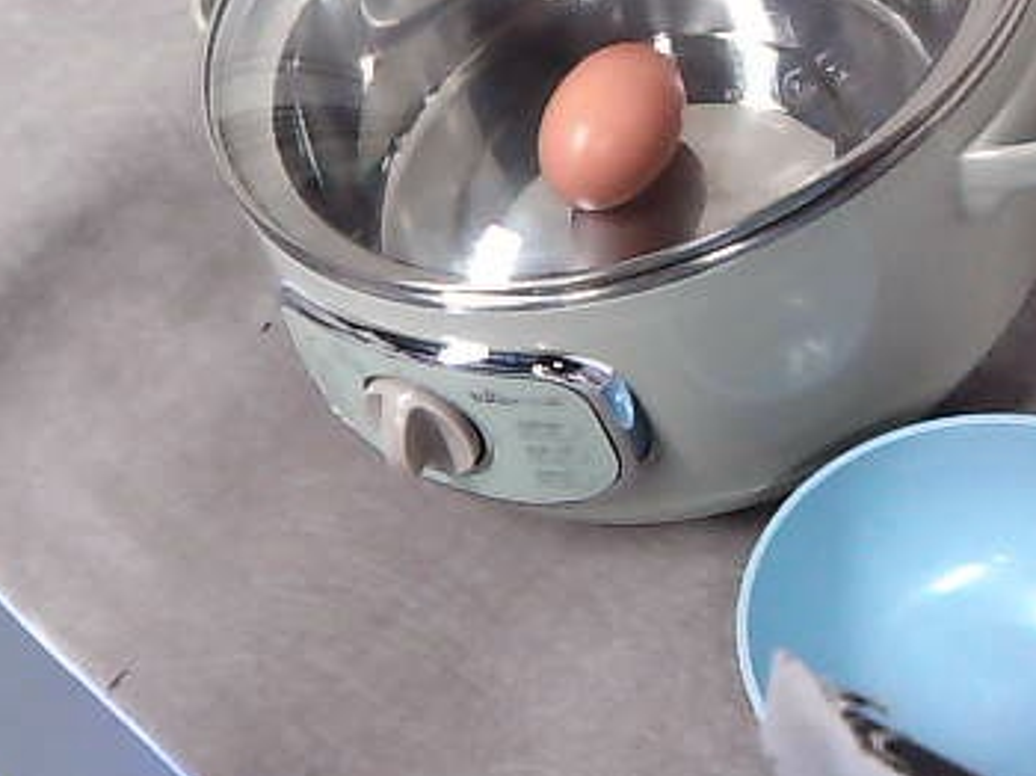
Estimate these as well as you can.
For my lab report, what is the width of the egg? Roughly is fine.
Approximately 4 cm

